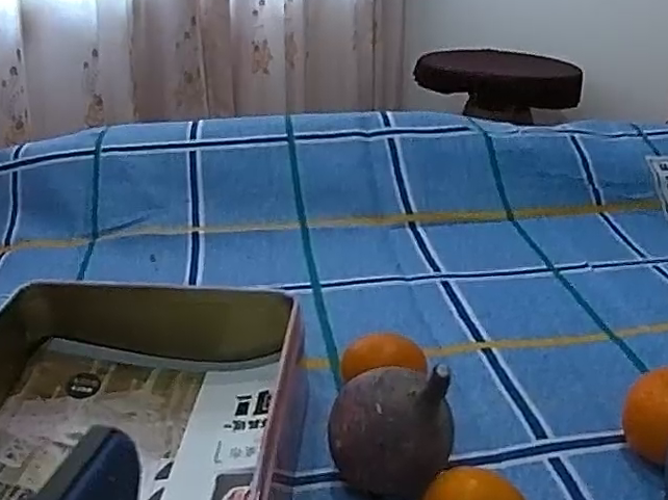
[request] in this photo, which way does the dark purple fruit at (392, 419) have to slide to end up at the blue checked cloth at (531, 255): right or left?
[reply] right
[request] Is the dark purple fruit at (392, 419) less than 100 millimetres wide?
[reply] yes
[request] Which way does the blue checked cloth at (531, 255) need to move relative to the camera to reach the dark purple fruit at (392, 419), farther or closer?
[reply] closer
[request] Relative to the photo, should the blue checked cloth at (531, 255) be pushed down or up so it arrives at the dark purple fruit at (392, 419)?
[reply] down
